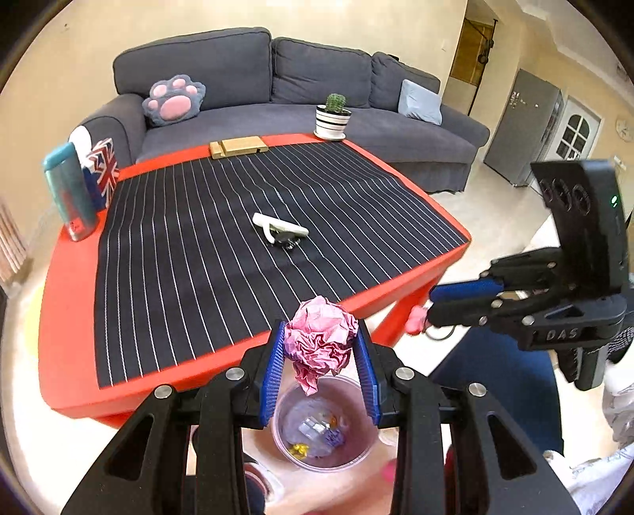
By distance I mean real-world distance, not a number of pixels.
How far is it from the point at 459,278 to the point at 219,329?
1109 mm

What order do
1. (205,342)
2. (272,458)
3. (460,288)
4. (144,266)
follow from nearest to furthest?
(460,288) < (205,342) < (144,266) < (272,458)

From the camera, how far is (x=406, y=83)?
3.941ft

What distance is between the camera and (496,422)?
0.05 metres

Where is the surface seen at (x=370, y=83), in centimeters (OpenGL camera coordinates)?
(32.4, 116.8, -119.3)

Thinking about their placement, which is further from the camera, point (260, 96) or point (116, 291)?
point (260, 96)

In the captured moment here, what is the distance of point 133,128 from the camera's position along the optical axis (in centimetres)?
52.1

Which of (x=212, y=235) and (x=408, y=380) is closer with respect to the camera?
(x=408, y=380)

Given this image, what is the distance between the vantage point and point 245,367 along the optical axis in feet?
0.28

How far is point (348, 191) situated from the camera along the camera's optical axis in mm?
428

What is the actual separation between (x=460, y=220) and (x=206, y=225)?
1552 millimetres

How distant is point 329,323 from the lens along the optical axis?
0.11m

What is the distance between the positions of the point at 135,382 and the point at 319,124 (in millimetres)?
670

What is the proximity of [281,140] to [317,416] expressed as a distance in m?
0.72

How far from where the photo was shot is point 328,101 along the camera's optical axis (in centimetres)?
53.8

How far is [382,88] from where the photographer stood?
1228 mm

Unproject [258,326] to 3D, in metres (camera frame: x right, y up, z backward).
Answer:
(-0.060, -0.057, -0.229)

